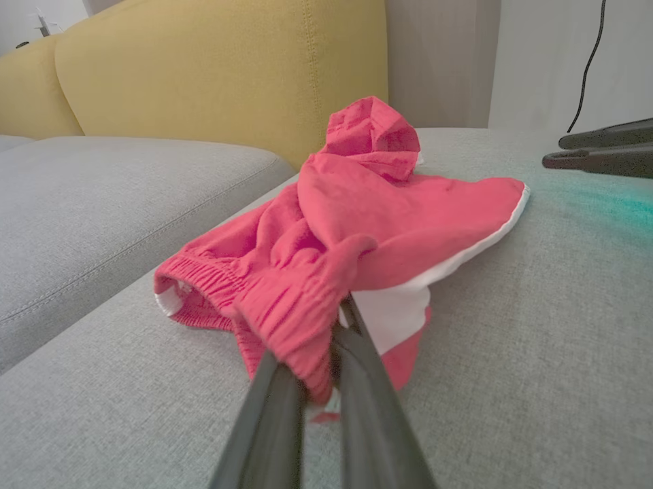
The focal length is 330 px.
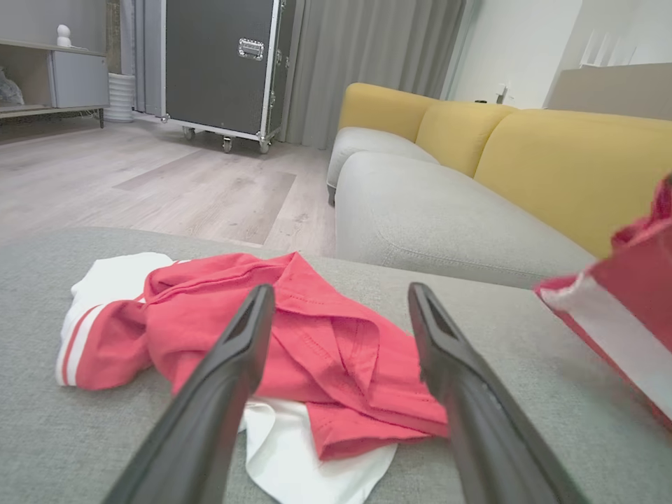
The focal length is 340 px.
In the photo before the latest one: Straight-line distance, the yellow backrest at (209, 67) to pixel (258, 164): 12 inches.
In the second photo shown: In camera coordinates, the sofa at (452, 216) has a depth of 29 inches.
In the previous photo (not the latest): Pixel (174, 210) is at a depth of 19 inches.
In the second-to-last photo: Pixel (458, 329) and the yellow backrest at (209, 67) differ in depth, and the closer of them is pixel (458, 329).
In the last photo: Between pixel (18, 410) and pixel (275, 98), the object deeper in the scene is pixel (275, 98).
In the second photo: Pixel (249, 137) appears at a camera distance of 96 inches.
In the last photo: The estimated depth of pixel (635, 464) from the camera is 8 inches.
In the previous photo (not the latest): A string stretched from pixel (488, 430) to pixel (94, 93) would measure 54 inches.
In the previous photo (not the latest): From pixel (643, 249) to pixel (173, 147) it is 29 inches.
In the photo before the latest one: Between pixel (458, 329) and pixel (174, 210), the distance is 17 inches.
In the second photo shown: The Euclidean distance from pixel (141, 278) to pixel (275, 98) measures 107 inches.
